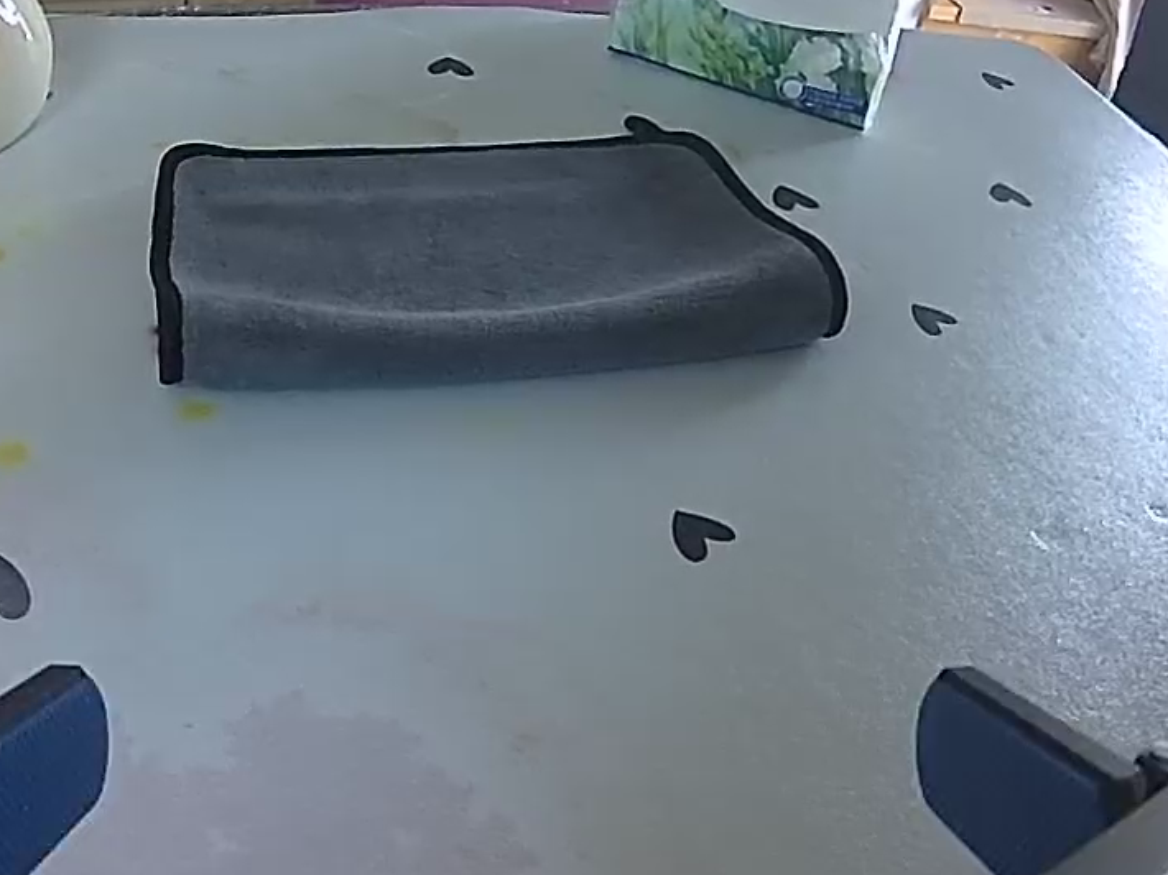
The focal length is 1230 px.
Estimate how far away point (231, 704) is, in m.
0.360
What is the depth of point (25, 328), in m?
0.484
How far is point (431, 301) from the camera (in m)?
0.512
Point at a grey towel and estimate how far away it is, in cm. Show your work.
Pixel: (611, 250)
Edges: (151, 271), (819, 242)
Apparent size = √((819 - 151)² + (271 - 242)²) = 669 px
Actual size ≈ 29.2 cm
Depth = focal length × actual size / apparent size = 1230 × 29.2 / 669 = 53.7 cm
